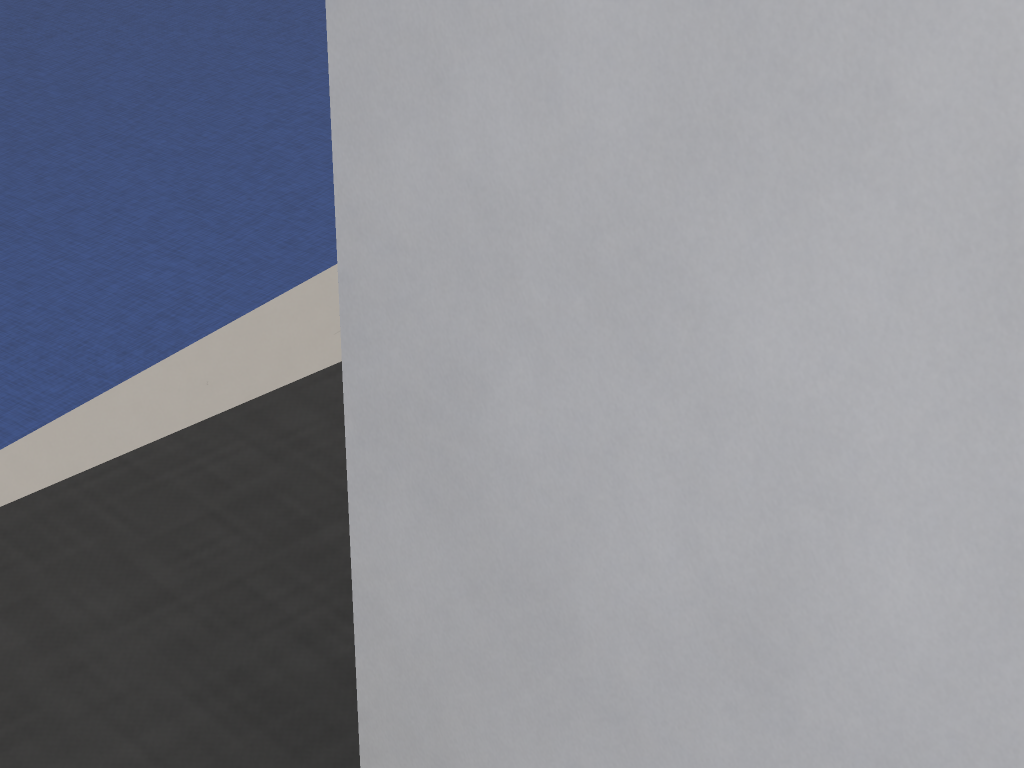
<question>Is the spot at pixel (685, 140) at a shallower depth than the spot at pixel (323, 216)?</question>
<answer>yes</answer>
<question>How far apart are the spot at pixel (940, 678) and the spot at pixel (556, 94) in real space, point to point? Spell it out.</question>
<answer>three inches</answer>
<question>Quick sanity check: the spot at pixel (862, 359) more than 3 inches out from the camera?</question>
<answer>yes</answer>
<question>What depth would a depth sensor at the camera report for the spot at pixel (940, 678)? Spell it out.</question>
<answer>eight inches</answer>
<question>The spot at pixel (410, 23) is how far from the camera? Spell it out.</question>
<answer>ten inches</answer>
<question>I want to know how far the spot at pixel (611, 651) is from the camera. Spell it out.</question>
<answer>ten inches</answer>
